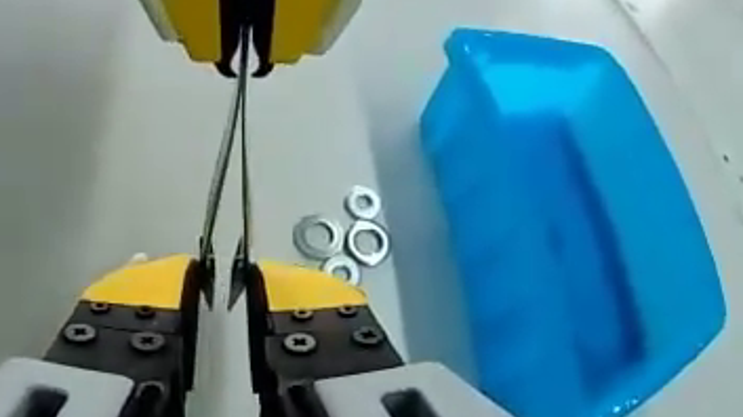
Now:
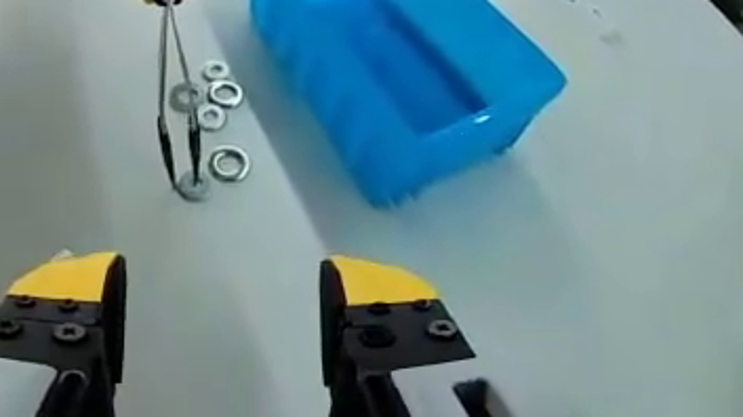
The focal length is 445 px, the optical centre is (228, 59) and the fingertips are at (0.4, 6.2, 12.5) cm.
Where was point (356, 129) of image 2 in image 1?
[516, 351]
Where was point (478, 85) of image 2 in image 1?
[640, 297]
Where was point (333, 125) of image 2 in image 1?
[486, 327]
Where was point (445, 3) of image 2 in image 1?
[636, 165]
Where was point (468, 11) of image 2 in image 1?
[658, 187]
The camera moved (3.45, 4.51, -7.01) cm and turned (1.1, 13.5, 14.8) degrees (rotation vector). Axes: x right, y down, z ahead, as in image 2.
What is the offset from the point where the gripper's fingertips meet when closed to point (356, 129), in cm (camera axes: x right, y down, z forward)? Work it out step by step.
Same point in image 1: (516, 351)
Lens distortion: too large to triangulate
Depth ≈ 18.6 cm
Right of the camera ≈ 5.6 cm
Down from the camera ≈ 3.0 cm
From the fingertips = (right, down, depth) − fingertips = (5.6, 3.0, 18.6) − (0.4, 6.2, 12.5) = (5.2, -3.2, 6.1) cm
Would closing now pinch that exact spot? no
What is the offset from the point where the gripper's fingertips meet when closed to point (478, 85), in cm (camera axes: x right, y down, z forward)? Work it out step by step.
Same point in image 1: (640, 297)
Lens distortion: too large to triangulate
Depth ≈ 23.8 cm
Right of the camera ≈ 15.1 cm
Down from the camera ≈ 1.5 cm
From the fingertips = (right, down, depth) − fingertips = (15.1, 1.5, 23.8) − (0.4, 6.2, 12.5) = (14.7, -4.7, 11.3) cm
Would closing now pinch that exact spot? no
